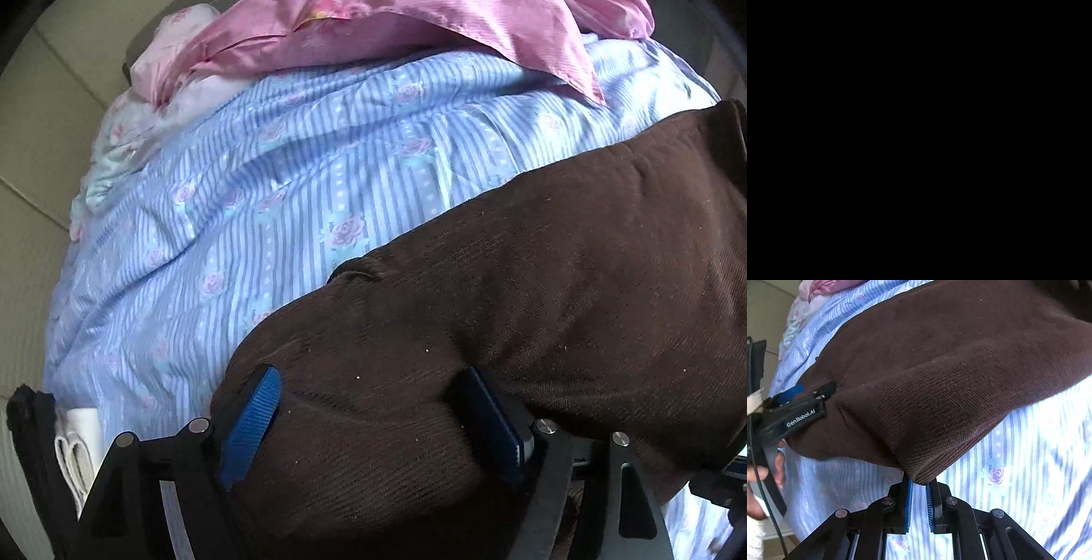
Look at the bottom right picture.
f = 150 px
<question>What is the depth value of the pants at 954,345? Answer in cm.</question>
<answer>12.4 cm</answer>
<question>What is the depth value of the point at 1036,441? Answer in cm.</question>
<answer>9.5 cm</answer>
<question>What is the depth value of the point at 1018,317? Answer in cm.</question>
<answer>10.8 cm</answer>
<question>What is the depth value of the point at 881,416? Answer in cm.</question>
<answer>9.6 cm</answer>
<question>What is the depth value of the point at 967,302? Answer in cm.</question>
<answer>13.0 cm</answer>
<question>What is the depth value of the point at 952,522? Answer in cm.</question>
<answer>5.9 cm</answer>
